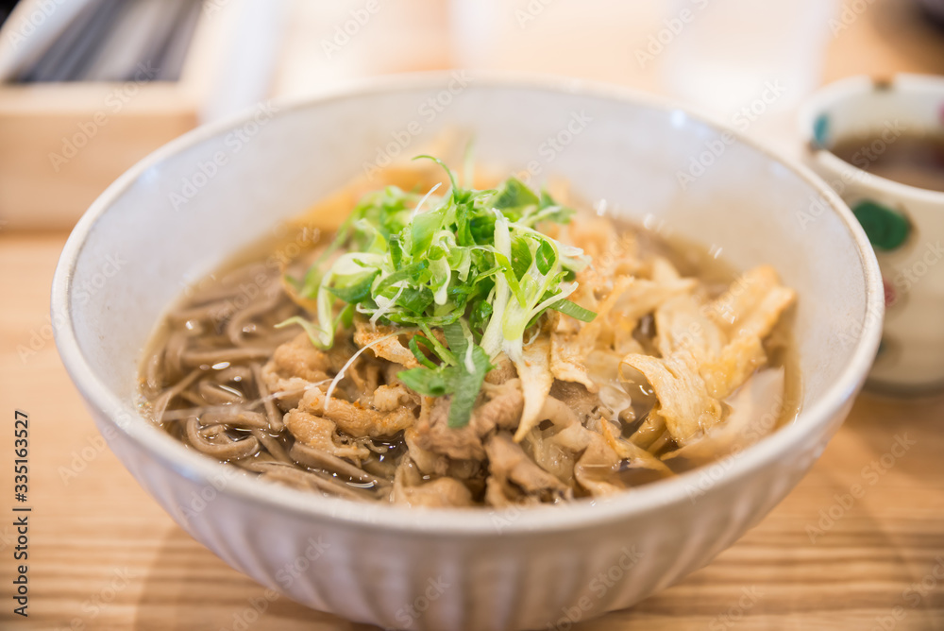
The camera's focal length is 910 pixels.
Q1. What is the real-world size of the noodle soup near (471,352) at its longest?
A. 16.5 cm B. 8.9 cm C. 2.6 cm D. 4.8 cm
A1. A

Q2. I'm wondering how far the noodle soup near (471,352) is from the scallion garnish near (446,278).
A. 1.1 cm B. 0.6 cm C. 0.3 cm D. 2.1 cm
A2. D

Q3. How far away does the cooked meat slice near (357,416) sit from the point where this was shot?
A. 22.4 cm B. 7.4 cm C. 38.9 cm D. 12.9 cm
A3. A

